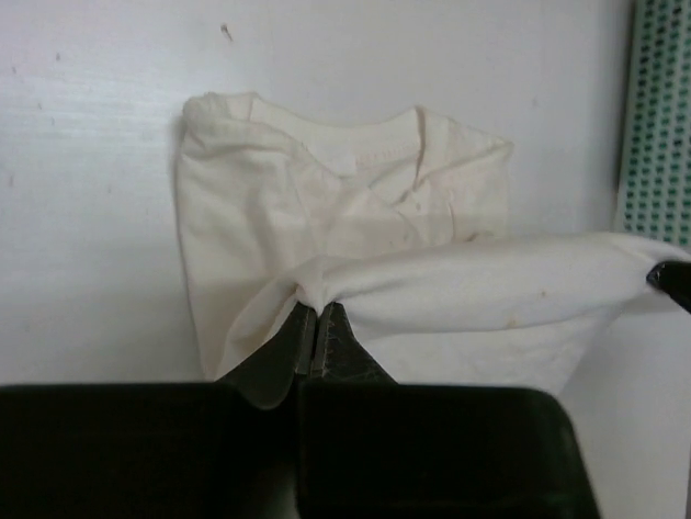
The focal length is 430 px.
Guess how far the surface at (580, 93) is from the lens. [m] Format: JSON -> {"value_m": 0.387}
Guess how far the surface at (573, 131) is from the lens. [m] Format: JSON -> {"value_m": 0.387}
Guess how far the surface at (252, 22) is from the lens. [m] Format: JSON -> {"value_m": 0.251}
